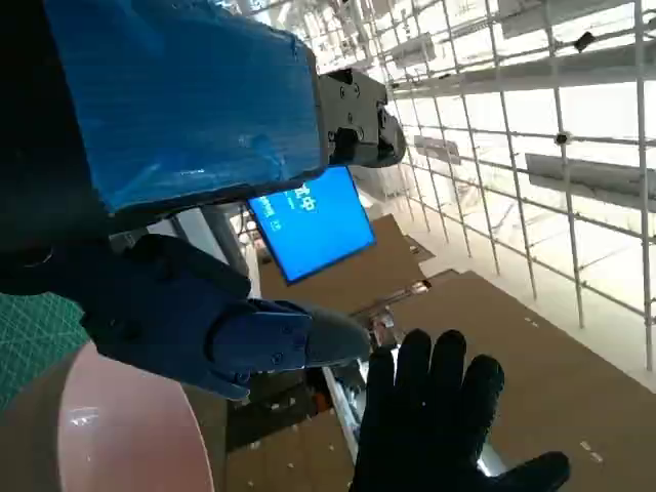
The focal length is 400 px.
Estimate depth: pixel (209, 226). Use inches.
Approximately 46.1 inches.
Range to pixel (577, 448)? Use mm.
Approximately 1784 millimeters.
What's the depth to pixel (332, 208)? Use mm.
Approximately 1318 millimeters.
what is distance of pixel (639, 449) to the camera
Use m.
Approximately 1.713 meters.
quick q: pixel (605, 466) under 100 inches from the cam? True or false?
True.
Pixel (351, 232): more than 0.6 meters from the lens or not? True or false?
True.
